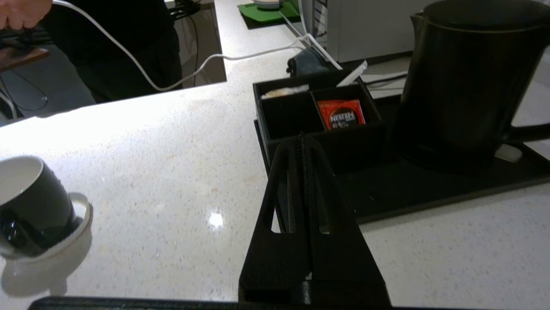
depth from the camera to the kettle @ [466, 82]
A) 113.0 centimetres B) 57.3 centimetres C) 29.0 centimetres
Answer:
C)
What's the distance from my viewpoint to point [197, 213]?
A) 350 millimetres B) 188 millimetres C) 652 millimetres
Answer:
A)
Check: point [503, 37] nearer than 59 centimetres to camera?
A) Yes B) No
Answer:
A)
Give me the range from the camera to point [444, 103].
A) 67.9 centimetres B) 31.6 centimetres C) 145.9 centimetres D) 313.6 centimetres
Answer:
B)
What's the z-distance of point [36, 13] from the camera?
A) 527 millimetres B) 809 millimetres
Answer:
A)
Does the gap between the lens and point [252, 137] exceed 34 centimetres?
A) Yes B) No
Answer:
A)
